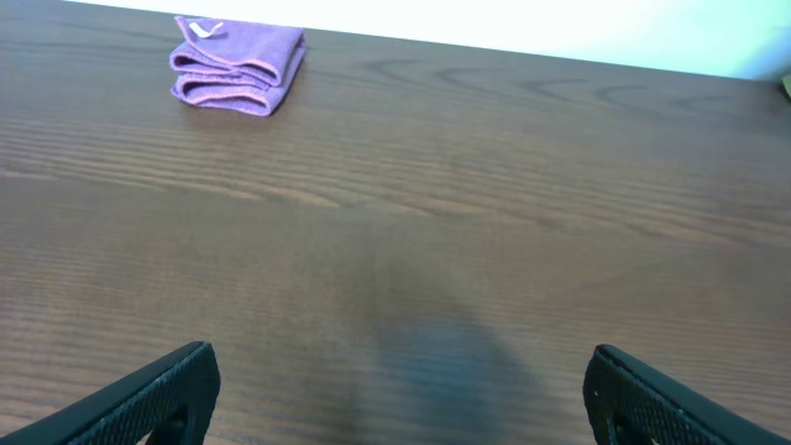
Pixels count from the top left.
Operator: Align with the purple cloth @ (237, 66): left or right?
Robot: left
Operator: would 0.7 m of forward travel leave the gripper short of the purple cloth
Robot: No.
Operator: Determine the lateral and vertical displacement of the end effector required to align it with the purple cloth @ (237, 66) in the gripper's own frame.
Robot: Left 0.153 m and up 0.040 m.
